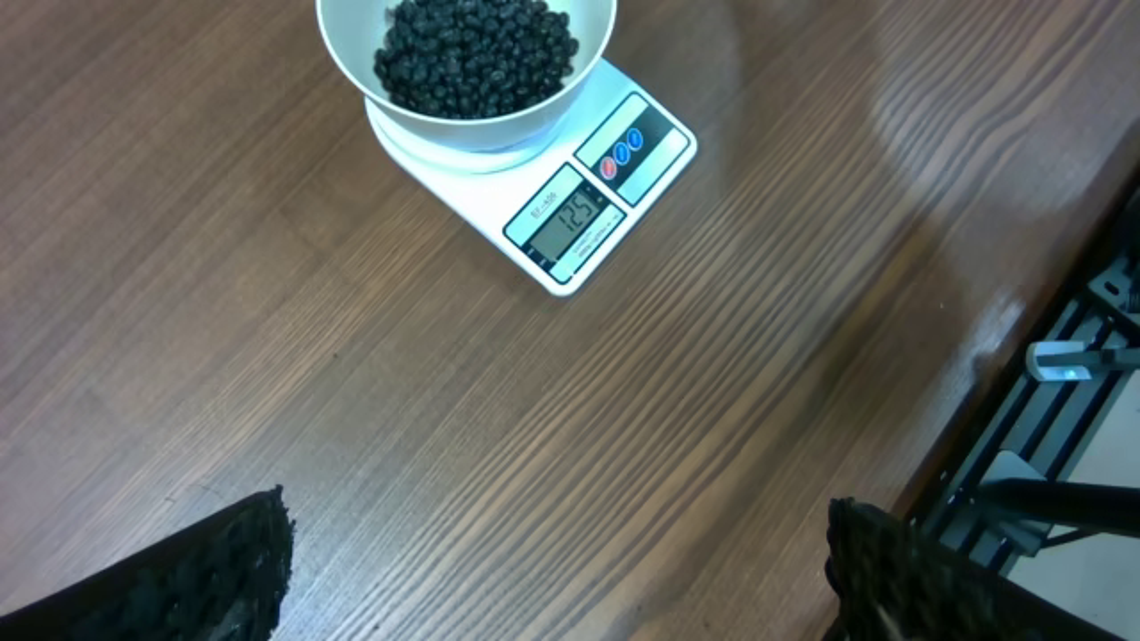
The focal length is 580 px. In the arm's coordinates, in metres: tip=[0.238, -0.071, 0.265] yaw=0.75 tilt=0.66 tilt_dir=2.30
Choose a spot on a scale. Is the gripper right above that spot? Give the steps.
Scale: at (556, 194)
Going straight down, the gripper lands at: (562, 462)
Error right in the image ≈ -0.008 m
Error up in the image ≈ 0.174 m
Image right, in the arm's axes = (cos(yaw), sin(yaw)) = (cos(0.75), sin(0.75)) = (0.732, 0.682)
Image up, in the arm's axes = (-sin(yaw), cos(yaw)) = (-0.682, 0.732)
Move = error right * image right + error up * image up = -0.008 * (0.732, 0.682) + 0.174 * (-0.682, 0.732) = (-0.125, 0.122) m
New position = tip + move = (0.238, -0.071) + (-0.125, 0.122) = (0.113, 0.051) m
Distance to move = sqrt((-0.125)^2 + 0.122^2) = 0.175 m
Lined up (within 0.02 m)? 0.175 >= 0.02, so no
